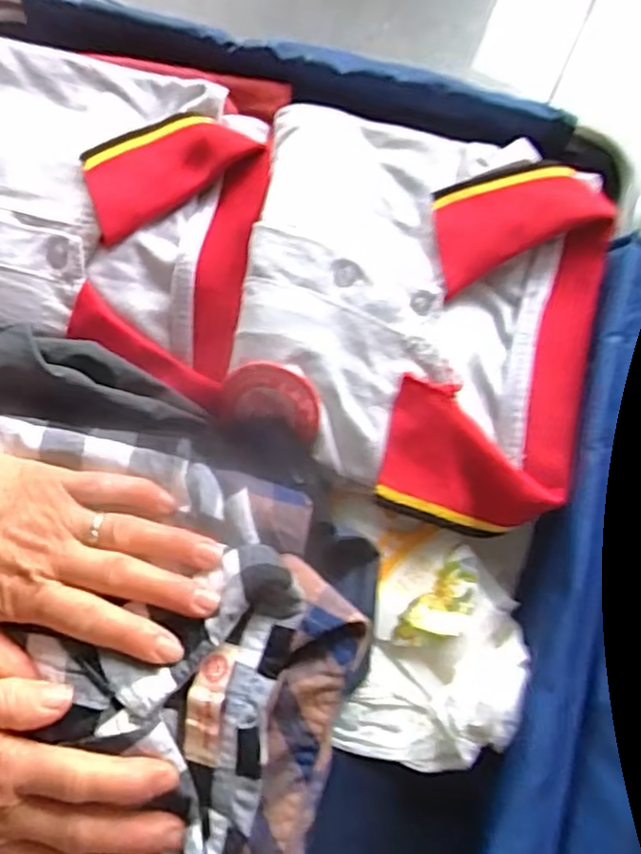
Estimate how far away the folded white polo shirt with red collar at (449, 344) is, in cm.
39.1
